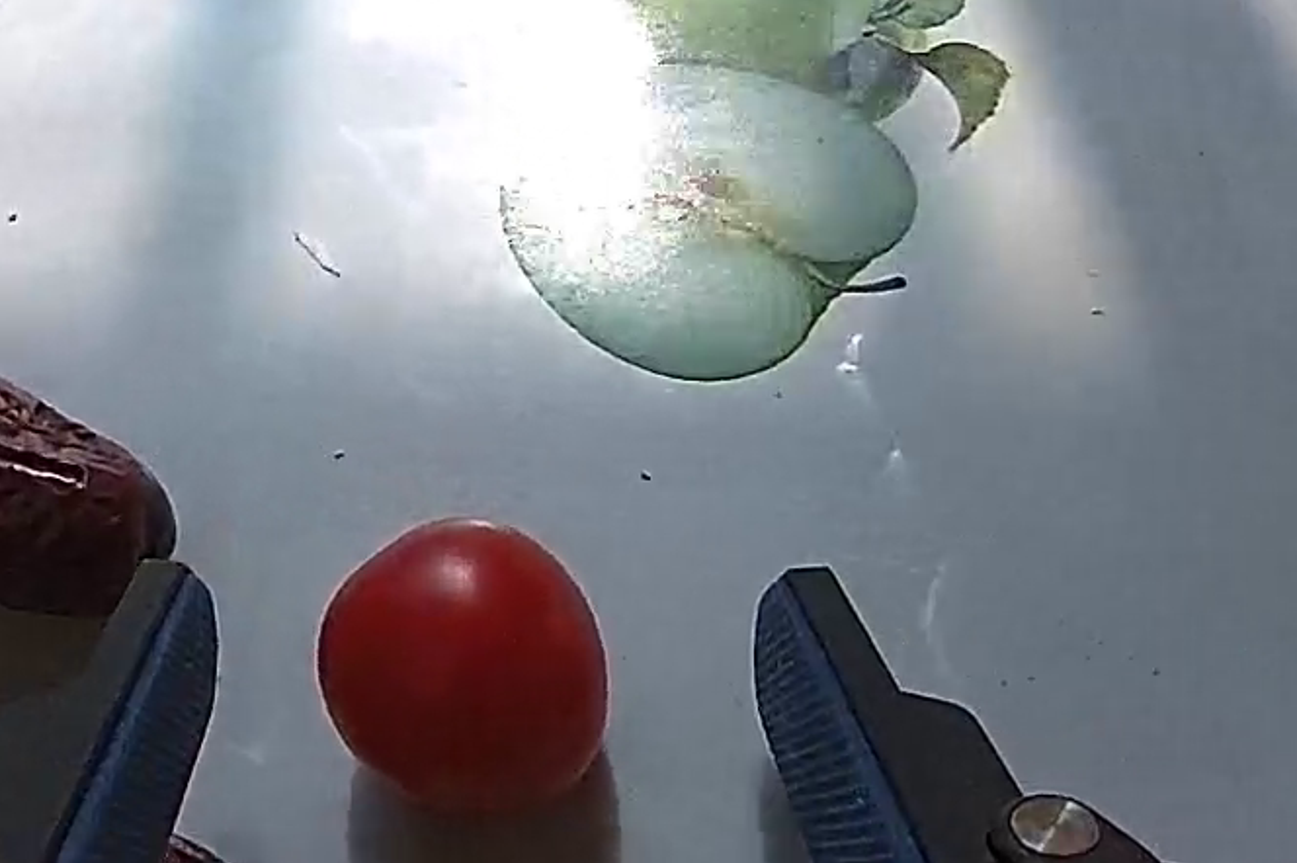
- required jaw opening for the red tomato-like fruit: 3 centimeters.
